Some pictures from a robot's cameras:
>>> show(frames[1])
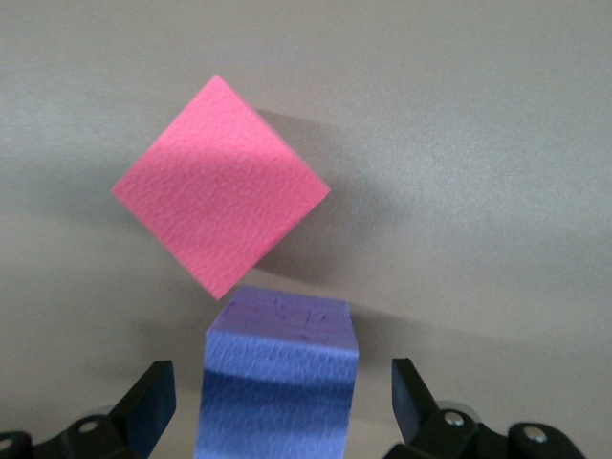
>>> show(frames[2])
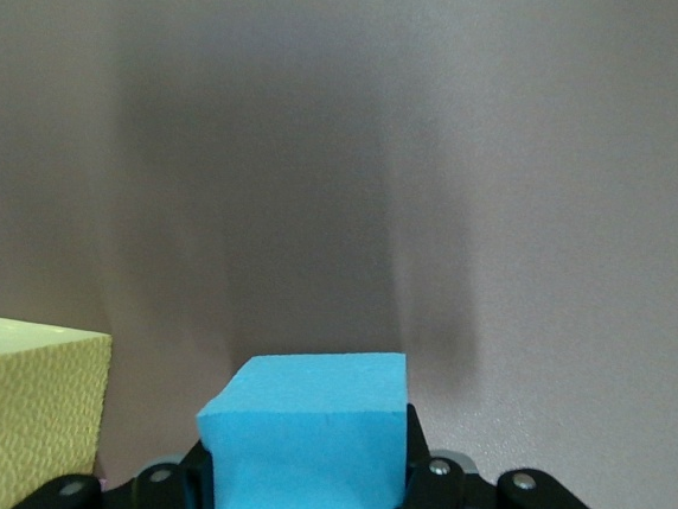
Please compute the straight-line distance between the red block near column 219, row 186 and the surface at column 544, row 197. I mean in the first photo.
160 mm

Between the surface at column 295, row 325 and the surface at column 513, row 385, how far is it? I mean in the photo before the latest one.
132 mm

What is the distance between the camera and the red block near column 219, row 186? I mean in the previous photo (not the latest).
136 mm

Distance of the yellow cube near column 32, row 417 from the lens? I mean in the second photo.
155 mm

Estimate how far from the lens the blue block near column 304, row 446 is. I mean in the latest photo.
114 mm

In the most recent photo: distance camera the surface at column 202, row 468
117 mm

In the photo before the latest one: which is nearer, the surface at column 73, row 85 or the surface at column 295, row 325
the surface at column 295, row 325

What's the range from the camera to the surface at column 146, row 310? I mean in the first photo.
206 mm

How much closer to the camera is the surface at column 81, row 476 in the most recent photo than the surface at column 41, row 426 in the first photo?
110 mm

